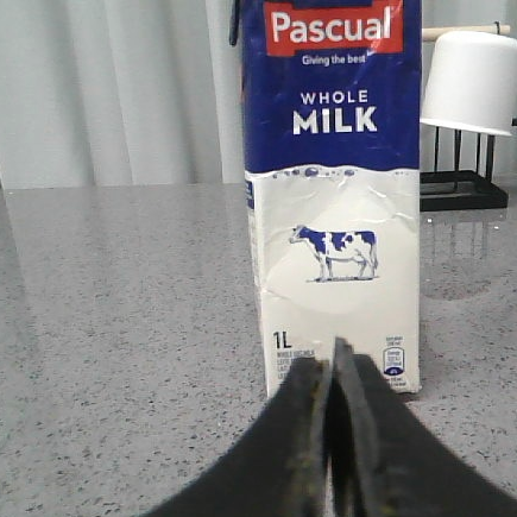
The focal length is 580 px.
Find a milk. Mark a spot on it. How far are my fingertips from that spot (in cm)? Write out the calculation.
Where the fingertips would meet: at (327, 428), depth ≈ 11.6 cm
Milk: at (330, 68), depth ≈ 23.9 cm
Ahead = object depth − fingertip depth = 23.9 − 11.6 = 12.3 cm
Right of the fingertips ≈ 0.1 cm
Down from the fingertips ≈ -11.1 cm
Distance = √(ahead² + right² + down²) = √(12.3² + 0.1² + (-11.1)²) = 16.6 cm
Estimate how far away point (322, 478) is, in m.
0.07
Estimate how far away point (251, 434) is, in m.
0.08
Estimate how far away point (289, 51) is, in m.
0.23
